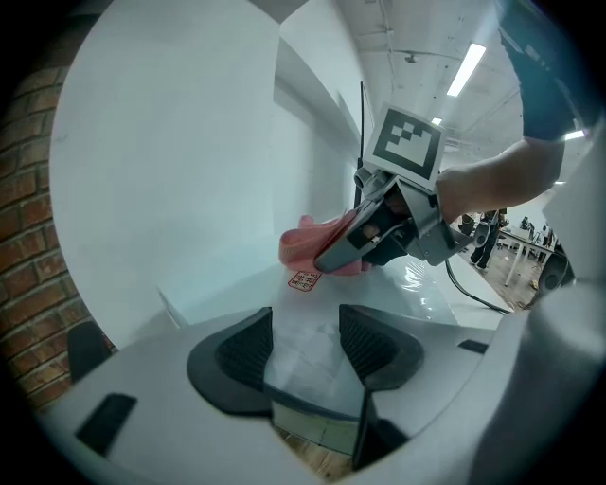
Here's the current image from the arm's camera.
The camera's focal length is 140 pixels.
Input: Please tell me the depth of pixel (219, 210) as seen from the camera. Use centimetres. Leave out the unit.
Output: 24.5
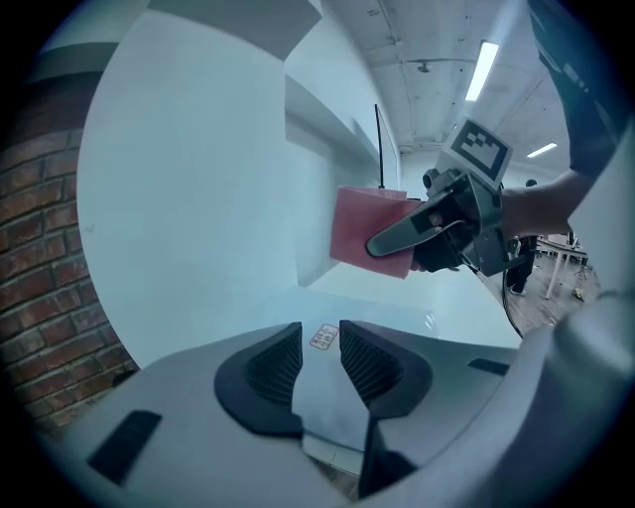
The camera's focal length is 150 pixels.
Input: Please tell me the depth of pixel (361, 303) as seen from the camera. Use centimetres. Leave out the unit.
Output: 29.8
